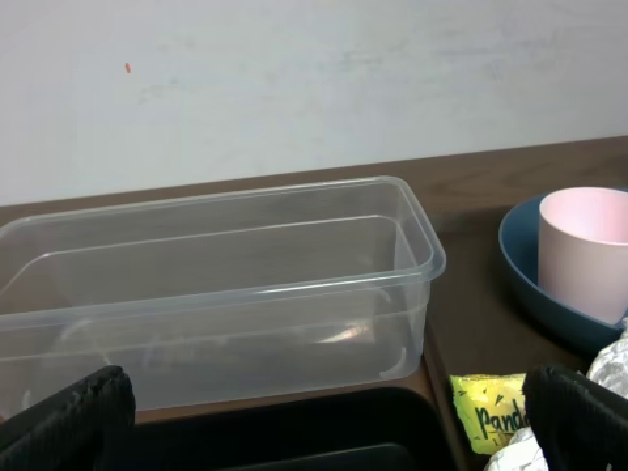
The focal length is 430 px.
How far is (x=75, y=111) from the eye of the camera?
1.874ft

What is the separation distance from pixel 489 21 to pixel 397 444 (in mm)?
507

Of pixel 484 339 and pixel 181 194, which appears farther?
pixel 181 194

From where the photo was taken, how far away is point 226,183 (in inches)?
24.09

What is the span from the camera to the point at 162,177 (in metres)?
0.619

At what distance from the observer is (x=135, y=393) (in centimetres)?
27.2

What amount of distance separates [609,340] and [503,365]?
6.7 cm

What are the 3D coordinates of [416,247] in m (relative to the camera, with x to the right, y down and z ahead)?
(0.068, 0.008, 0.281)

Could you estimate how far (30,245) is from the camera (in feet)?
1.131

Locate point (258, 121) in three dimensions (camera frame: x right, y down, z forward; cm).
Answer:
(-7.5, -15.5, 57.8)

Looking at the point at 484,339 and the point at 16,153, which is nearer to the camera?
the point at 484,339

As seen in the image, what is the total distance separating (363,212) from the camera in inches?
13.73

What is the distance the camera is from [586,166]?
1.749 feet

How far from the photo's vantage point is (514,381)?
265mm

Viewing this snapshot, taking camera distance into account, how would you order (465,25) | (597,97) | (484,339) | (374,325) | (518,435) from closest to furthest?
(518,435) < (374,325) < (484,339) < (465,25) < (597,97)

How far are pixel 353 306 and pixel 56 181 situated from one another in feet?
1.818

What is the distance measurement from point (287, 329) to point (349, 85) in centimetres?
40.1

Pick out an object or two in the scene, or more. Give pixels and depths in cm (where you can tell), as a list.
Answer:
- wrapper (486, 402): 25.6 cm
- clear tub (192, 288)
